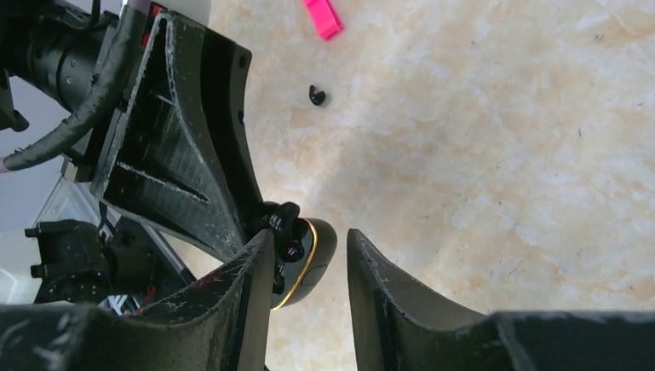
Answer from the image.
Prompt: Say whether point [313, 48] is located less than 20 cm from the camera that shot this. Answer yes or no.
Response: No

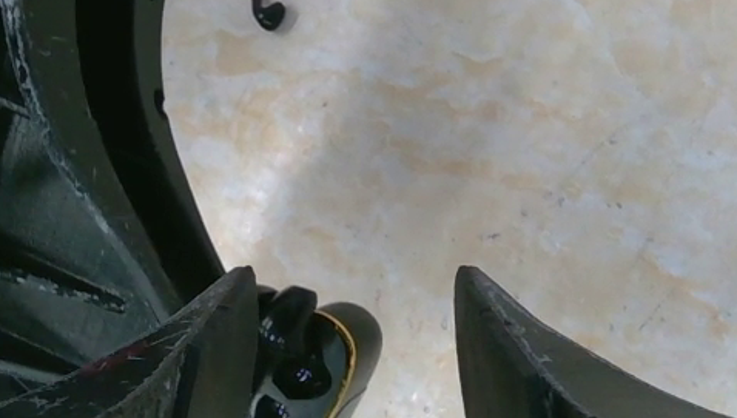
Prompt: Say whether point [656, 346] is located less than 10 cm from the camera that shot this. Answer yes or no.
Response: No

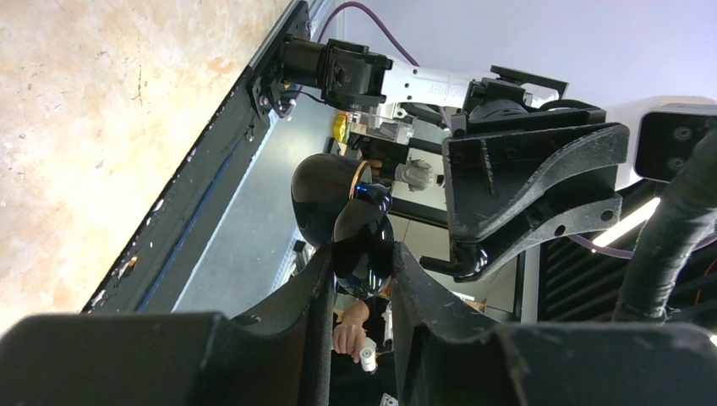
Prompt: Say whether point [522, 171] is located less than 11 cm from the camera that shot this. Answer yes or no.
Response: No

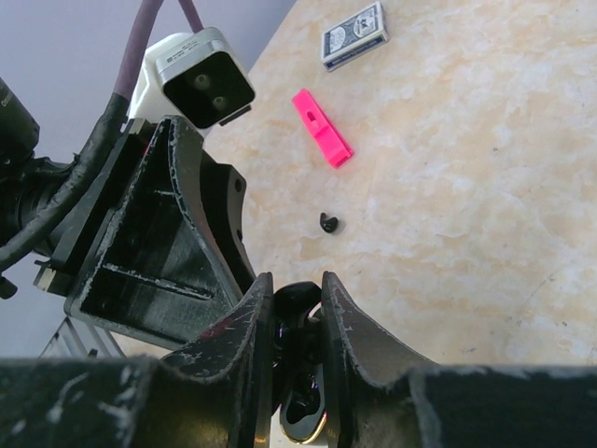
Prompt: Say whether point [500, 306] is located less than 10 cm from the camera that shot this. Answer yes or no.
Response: No

